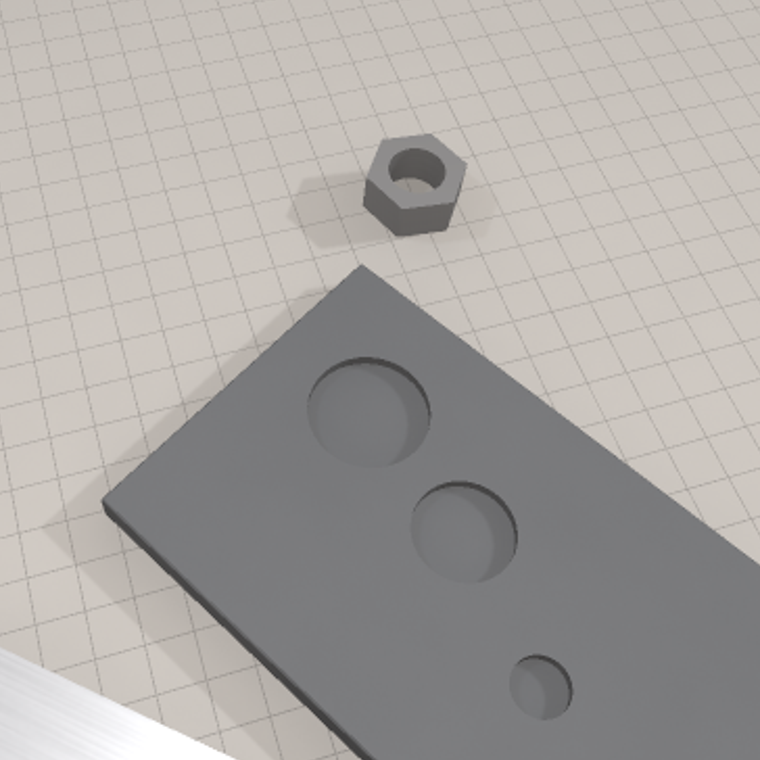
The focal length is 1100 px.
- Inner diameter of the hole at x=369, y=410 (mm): 31
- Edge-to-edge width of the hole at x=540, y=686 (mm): 14
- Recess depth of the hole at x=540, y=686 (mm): 4
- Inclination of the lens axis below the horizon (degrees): 61
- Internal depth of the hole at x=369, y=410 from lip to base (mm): 3
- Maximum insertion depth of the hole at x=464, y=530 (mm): 3
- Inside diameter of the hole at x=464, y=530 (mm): 25
